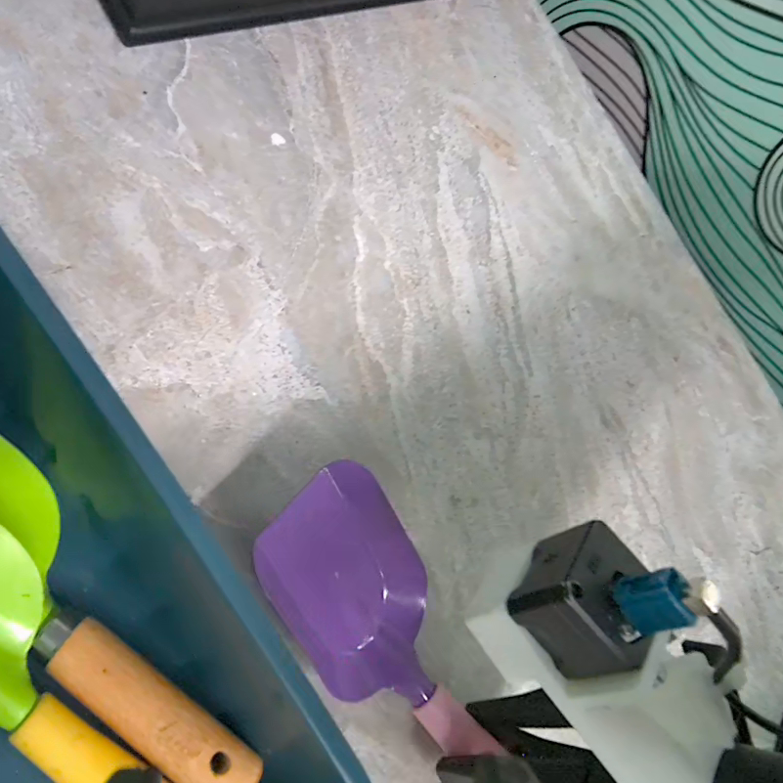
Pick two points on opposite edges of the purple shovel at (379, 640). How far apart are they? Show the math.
Physical span ≈ 12.6 cm
Endpoints: (297, 495), (442, 751)
Span in pixels = √((442 - 297)² + (751 - 495)²) = 294 px
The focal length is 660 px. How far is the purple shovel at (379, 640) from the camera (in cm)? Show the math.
Distance = focal length · physical span / span in pixels = 660 · 12.6 / 294 = 28.3 cm
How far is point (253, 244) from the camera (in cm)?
32.6
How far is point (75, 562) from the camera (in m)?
0.243
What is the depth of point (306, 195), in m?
0.352
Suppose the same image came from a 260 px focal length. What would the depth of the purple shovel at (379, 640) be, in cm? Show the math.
Distance = focal length · physical span / span in pixels = 260 · 12.6 / 294 = 11.1 cm
